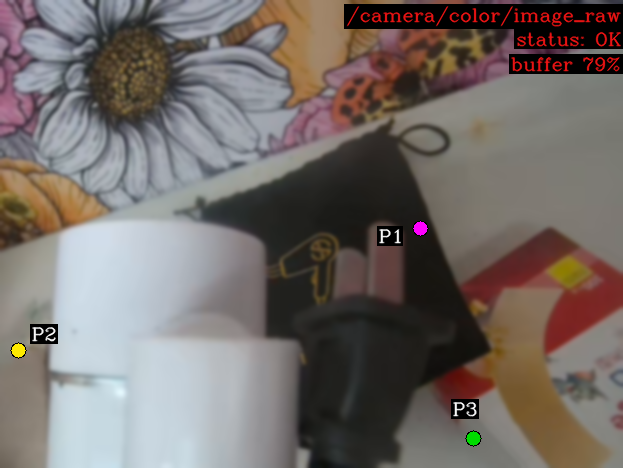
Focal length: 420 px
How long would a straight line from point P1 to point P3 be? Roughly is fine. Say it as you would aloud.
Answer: five inches
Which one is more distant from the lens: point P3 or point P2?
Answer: point P2
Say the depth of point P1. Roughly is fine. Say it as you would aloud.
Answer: twelve inches
